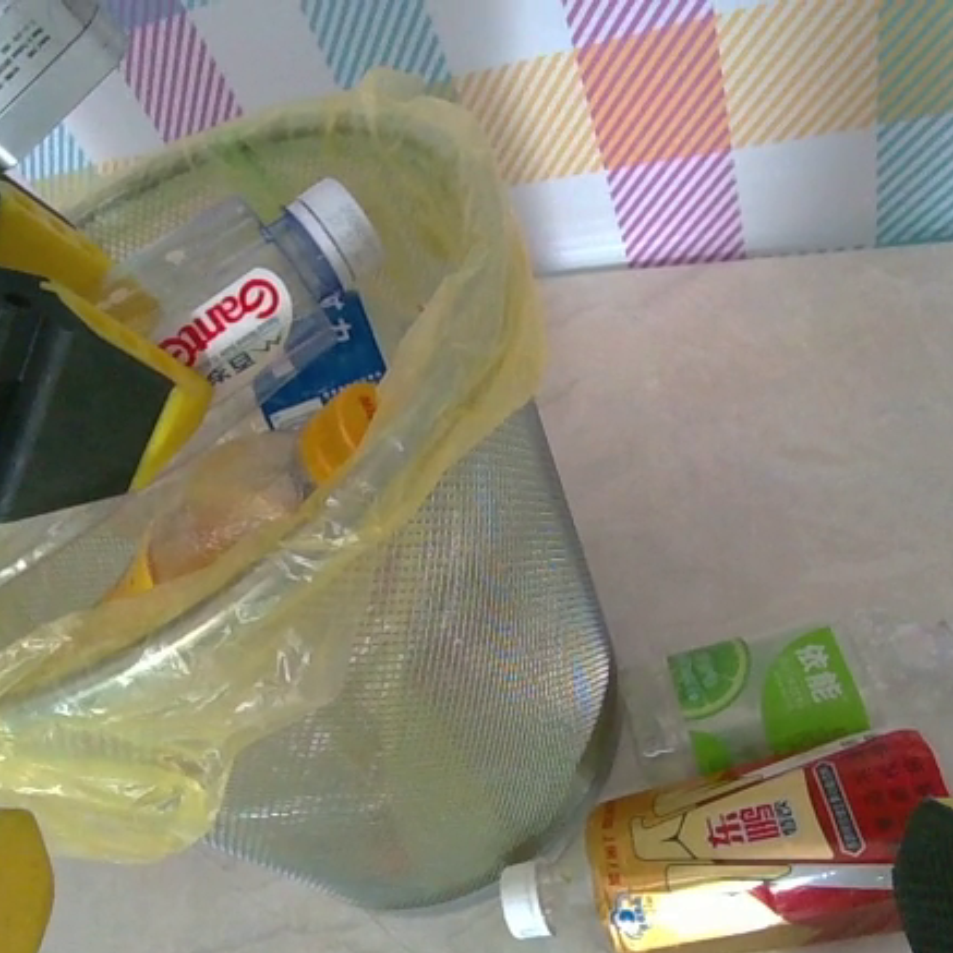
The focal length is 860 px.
Starting from the middle of the photo, should the arm slide right or left to avoid the red-and-gold bottle located at (773,842)?
left
Relative to the green-labelled bottle located at (797,690), is steering to the left a move away from or toward it?
away from
Measuring in pixels up from the bottom edge of the photo, is the red-and-gold bottle located at (773,842) at a greater height than the green-labelled bottle located at (797,690)?
no
